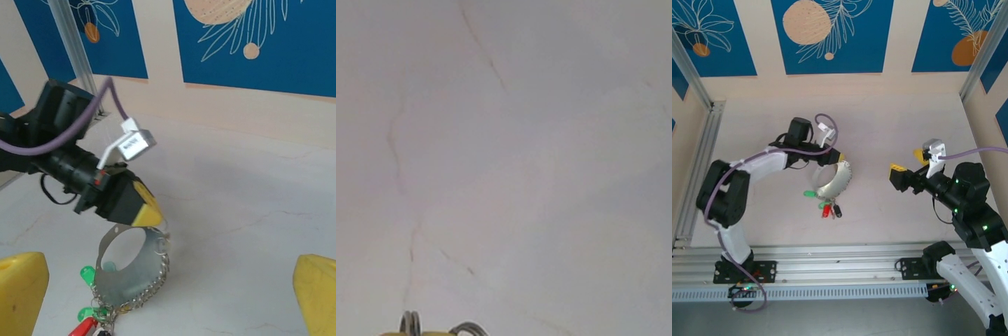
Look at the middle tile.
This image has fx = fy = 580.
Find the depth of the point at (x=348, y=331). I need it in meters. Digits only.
0.229
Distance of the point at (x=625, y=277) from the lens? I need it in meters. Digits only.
0.366
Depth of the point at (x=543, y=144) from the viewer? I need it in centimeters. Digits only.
36.7
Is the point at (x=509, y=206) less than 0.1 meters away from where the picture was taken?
No.
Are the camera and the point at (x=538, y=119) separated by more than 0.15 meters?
Yes.
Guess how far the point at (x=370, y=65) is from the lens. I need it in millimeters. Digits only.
296
